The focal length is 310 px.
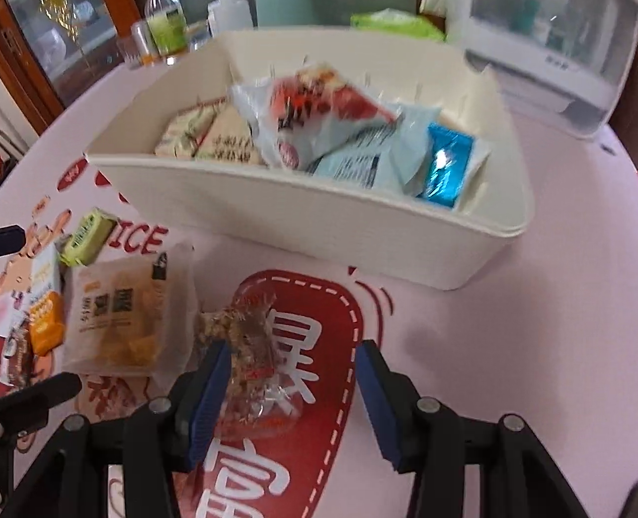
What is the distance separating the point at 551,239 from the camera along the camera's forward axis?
0.215 metres

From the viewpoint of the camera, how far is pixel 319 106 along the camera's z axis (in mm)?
181

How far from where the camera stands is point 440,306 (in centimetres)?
19.4

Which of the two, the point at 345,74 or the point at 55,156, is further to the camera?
the point at 55,156

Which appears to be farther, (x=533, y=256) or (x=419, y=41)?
(x=419, y=41)

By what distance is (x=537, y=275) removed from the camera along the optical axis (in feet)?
0.654

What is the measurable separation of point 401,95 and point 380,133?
0.141m

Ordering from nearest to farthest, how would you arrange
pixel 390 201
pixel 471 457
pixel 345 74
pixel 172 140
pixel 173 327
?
1. pixel 471 457
2. pixel 390 201
3. pixel 173 327
4. pixel 172 140
5. pixel 345 74

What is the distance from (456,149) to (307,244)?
0.132m

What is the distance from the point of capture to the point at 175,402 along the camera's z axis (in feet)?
0.248

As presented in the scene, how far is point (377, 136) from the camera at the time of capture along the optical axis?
0.683 feet

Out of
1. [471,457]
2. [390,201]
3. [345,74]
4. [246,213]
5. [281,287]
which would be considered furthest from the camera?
[345,74]

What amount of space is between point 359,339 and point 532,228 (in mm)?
187

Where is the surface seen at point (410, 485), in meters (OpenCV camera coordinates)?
(0.058, 0.133, 0.137)

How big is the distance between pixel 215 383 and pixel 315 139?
167 mm

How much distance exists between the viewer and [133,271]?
171 mm

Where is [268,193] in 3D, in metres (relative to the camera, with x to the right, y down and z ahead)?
(-0.027, -0.035, 0.159)

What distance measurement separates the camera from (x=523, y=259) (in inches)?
8.18

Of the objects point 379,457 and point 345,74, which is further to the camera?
point 345,74

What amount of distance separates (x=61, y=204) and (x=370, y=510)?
44.4 cm

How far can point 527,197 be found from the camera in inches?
4.96

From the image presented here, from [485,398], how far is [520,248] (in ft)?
0.413

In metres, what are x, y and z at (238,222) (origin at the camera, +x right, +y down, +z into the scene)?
(-0.055, -0.025, 0.202)
